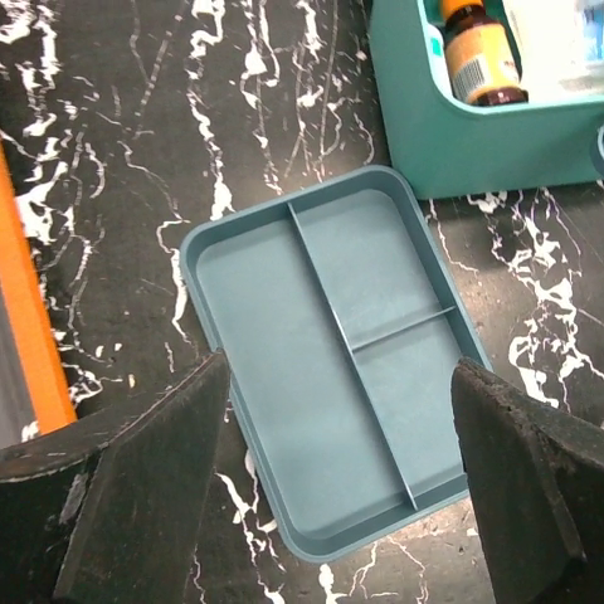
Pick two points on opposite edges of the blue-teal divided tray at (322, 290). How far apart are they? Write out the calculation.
Physical span ~ 21.3 cm
Opposite edges: (289, 196), (412, 521)
Span in the image = sqrt((412 - 289)**2 + (521 - 196)**2) = 347 px
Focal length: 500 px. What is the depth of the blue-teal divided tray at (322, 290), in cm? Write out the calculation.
Distance = focal length * physical span / span in the image = 500 * 21.3 / 347 = 30.7 cm
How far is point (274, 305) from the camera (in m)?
0.330
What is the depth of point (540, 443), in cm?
8.3
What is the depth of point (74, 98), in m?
0.344
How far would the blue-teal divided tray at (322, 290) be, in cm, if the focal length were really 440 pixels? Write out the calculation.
Distance = focal length * physical span / span in the image = 440 * 21.3 / 347 = 27.0 cm
